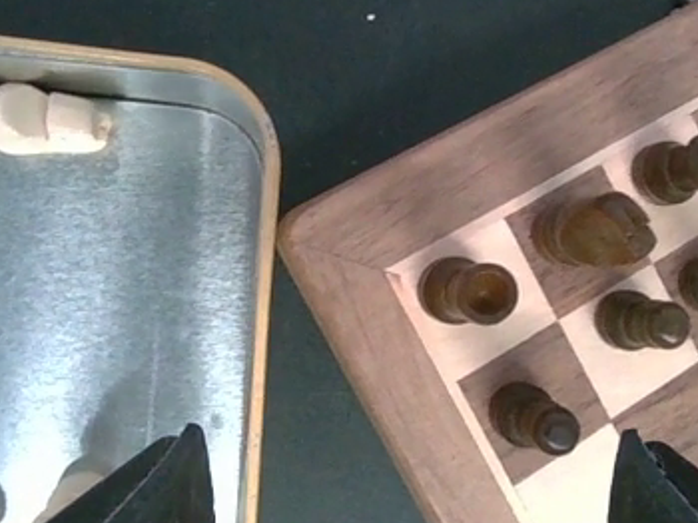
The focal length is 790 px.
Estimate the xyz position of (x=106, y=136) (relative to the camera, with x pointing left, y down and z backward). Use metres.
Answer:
(0.059, -0.031, -0.195)

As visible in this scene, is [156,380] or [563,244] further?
[156,380]

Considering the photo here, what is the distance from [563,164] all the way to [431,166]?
3.5 centimetres

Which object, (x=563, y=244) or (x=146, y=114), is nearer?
(x=563, y=244)

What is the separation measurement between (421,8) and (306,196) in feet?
0.207

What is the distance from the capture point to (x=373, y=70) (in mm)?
216

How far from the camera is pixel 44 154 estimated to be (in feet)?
0.659

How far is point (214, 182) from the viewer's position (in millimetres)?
206

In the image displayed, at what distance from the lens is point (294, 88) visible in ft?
0.698

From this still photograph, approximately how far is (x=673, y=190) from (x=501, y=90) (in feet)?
0.188

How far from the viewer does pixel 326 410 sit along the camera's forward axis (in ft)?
0.701

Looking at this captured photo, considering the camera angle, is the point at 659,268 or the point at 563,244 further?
the point at 659,268

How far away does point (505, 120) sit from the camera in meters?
0.196

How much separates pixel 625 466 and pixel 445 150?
0.116 m

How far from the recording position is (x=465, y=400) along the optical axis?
19.4 centimetres

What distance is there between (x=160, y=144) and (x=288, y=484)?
0.311 feet

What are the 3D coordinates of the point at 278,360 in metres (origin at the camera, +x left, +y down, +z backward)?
(0.018, 0.026, -0.212)

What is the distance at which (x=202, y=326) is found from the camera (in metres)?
0.206

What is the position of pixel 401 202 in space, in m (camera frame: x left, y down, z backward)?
(-0.013, -0.015, -0.192)

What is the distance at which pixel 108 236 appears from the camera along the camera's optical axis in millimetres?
203

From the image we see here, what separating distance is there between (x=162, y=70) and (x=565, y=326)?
0.115 m
